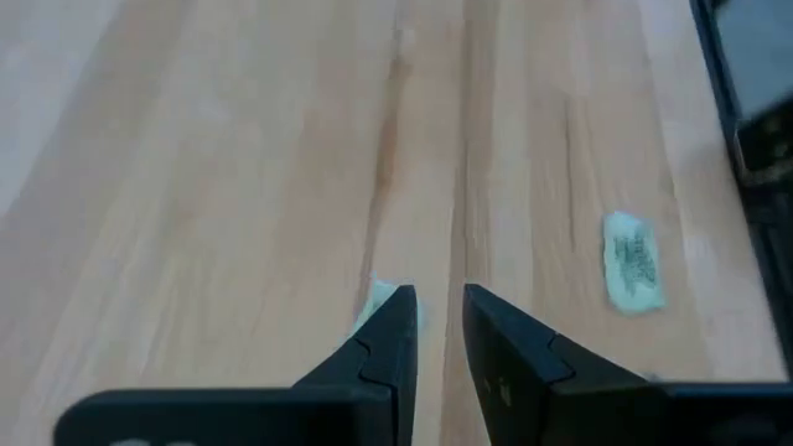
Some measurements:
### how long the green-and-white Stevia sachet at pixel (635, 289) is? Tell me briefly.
Roughly 2.3 inches.

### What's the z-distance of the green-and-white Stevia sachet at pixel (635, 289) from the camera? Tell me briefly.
Close to 8.5 inches.

